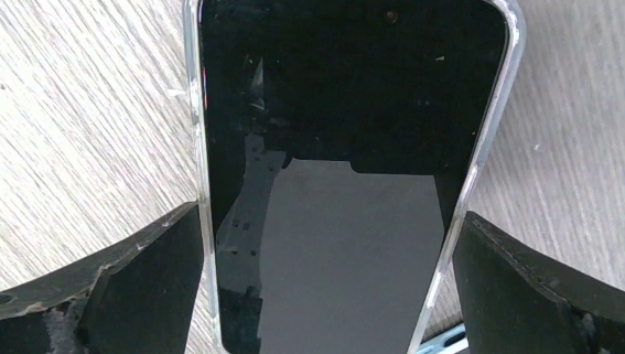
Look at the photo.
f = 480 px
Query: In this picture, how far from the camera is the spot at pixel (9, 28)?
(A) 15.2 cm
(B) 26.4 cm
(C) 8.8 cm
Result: A
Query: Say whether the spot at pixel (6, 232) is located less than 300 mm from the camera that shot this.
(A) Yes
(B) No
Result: A
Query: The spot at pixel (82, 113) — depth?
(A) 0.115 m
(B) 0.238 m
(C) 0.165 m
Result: C
